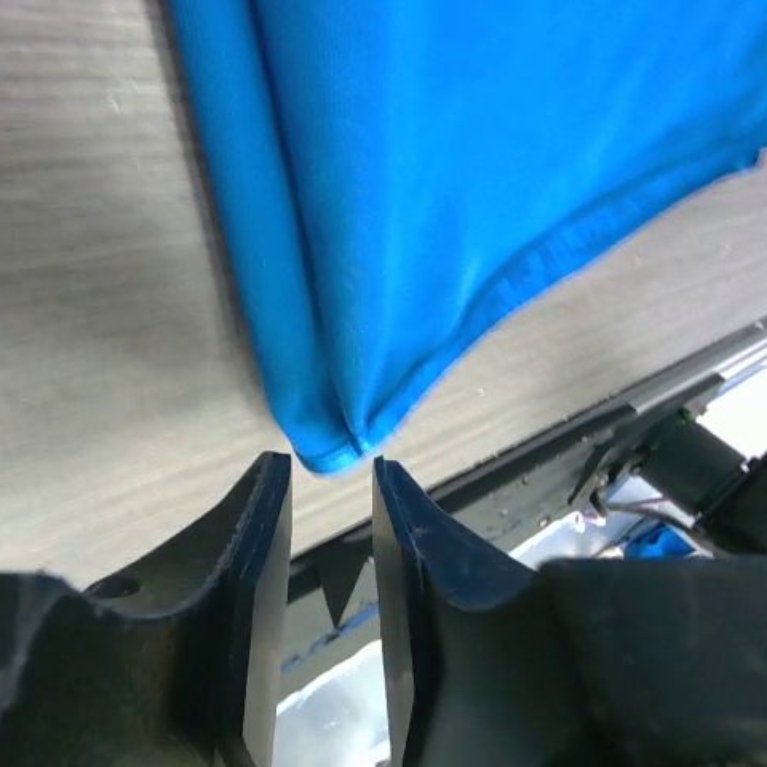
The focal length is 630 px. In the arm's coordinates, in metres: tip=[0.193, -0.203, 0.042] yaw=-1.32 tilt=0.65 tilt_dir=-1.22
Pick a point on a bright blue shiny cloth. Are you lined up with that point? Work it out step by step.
Bright blue shiny cloth: pixel (422, 160)
Where the gripper would land if lowered straight down: (287, 418)
Error right in the picture: about 0.046 m
Error up in the picture: about 0.052 m
Picture right, in the arm's axes = (cos(yaw), sin(yaw)) = (cos(-1.32), sin(-1.32)) = (0.248, -0.969)
Picture up, in the arm's axes = (-sin(yaw), cos(yaw)) = (0.969, 0.248)
Move = error right * picture right + error up * picture up = 0.046 * (0.248, -0.969) + 0.052 * (0.969, 0.248) = (0.062, -0.032) m
New position = tip + move = (0.193, -0.203) + (0.062, -0.032) = (0.255, -0.235) m
Length of the move = sqrt(0.062^2 + (-0.032)^2) = 0.070 m
Lined up (within 0.02 m)? 0.070 >= 0.02, so no
